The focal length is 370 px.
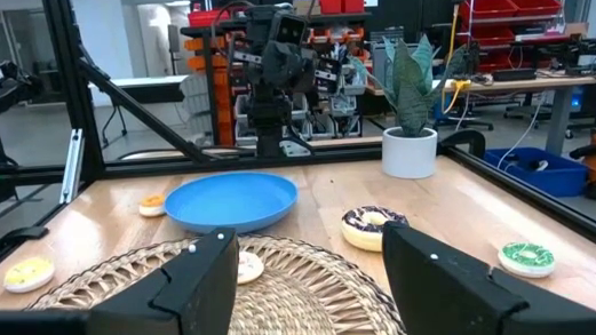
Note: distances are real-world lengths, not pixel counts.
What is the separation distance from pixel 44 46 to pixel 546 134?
5296mm

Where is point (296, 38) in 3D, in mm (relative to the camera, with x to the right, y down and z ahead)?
(-3, -203, 592)

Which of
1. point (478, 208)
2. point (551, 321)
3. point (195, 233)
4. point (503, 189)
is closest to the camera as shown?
point (551, 321)

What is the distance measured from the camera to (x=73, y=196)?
633 millimetres

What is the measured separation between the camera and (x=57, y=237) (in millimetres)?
498

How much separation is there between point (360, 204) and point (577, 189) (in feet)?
8.800

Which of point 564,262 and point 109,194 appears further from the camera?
point 109,194

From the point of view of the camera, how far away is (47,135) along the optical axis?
3.599m

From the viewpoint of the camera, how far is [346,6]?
7.259 ft

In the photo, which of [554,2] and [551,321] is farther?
[554,2]

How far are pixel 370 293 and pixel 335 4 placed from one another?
2148 millimetres

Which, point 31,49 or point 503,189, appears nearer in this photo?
point 503,189

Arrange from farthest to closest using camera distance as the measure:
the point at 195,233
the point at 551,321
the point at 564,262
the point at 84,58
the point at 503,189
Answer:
1. the point at 84,58
2. the point at 503,189
3. the point at 195,233
4. the point at 564,262
5. the point at 551,321

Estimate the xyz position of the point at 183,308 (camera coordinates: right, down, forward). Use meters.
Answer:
(-0.019, 0.023, 0.059)

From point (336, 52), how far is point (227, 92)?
29.22 inches

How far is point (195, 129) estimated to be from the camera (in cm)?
272.1

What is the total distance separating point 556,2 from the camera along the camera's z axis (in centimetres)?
378.6

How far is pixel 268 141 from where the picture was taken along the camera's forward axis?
74.8cm

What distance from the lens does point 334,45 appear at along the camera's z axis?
2.228 meters

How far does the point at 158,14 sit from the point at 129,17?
1.048 ft

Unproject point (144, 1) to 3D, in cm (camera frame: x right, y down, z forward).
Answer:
(-172.1, -185.6, 411.3)

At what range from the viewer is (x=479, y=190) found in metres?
0.606

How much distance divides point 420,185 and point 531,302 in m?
0.600
